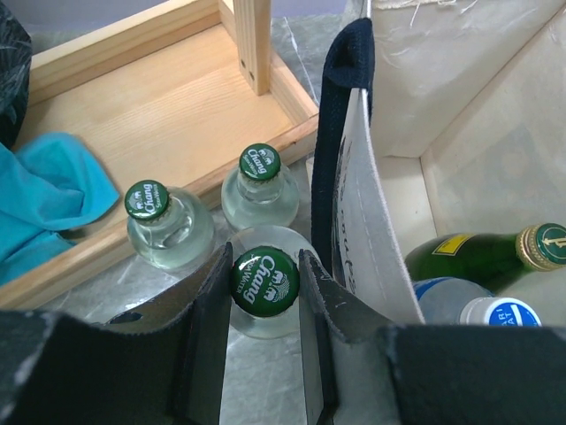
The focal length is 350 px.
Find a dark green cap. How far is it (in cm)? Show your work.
Position in the image: (260, 161)
Edge pixels: (243, 151), (277, 174)
Apparent size = √((277 − 243)² + (174 − 151)²) = 41 px
Actual size ≈ 2.7 cm
Distance from the camera = focal length × actual size ÷ apparent size = 350 × 2.7 ÷ 41 = 23.0 cm
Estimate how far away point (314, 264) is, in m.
0.136
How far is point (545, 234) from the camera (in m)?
0.200
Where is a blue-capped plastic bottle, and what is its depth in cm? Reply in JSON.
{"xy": [448, 300], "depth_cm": 19.7}
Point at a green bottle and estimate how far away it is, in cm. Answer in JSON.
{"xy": [492, 260], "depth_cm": 23.7}
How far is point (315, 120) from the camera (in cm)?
36.7
